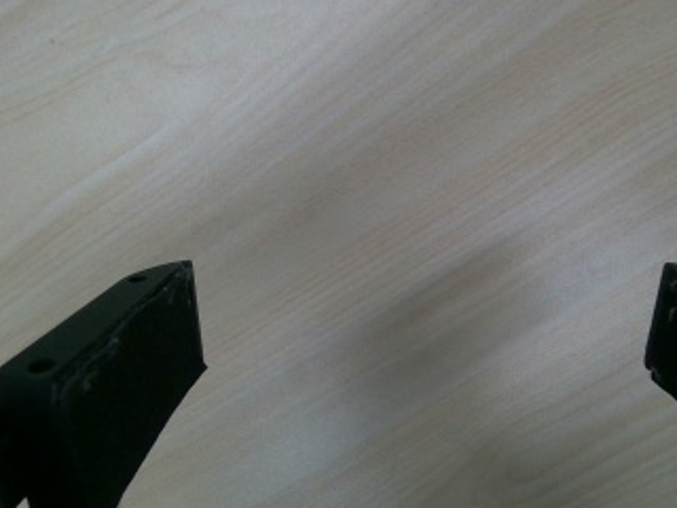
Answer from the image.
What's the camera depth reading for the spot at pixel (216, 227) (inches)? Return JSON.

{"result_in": 6.1}

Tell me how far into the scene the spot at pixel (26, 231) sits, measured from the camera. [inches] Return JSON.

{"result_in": 6.5}

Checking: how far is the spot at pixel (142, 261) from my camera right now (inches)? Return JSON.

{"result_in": 6.3}

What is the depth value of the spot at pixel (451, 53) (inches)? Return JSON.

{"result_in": 5.6}

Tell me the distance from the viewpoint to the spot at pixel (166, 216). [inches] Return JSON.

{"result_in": 6.2}

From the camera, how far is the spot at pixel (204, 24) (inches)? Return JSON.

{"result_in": 6.0}

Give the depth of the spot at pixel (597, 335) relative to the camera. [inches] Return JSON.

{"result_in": 5.5}

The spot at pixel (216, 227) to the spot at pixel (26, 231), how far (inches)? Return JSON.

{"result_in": 2.6}

